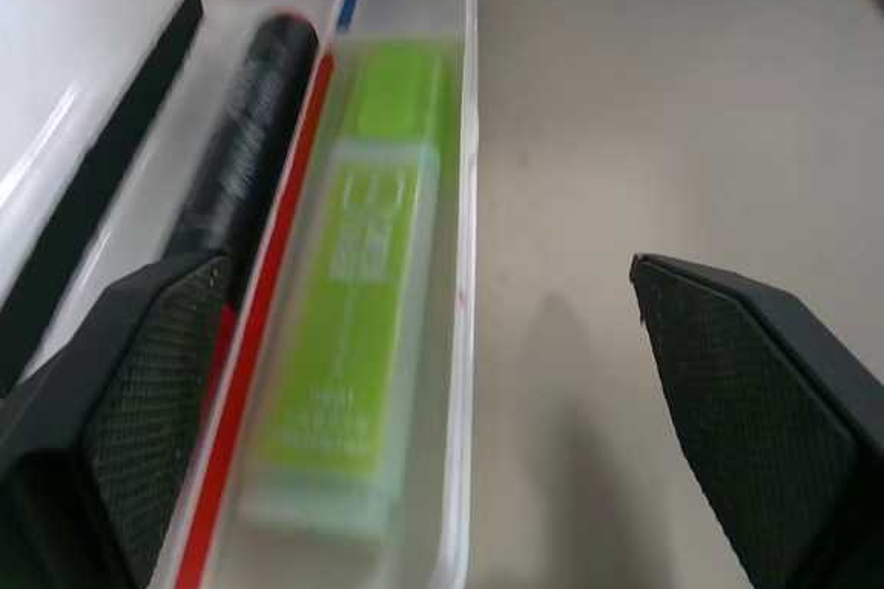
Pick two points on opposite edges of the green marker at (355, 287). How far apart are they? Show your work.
True size: about 2.5 cm
Endpoints: (297, 275), (423, 302)
Apparent size = sqrt((423 - 297)^2 + (302 - 275)^2) = 129 px
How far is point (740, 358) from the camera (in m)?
0.071
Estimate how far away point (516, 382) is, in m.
0.115
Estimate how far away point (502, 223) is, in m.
0.139
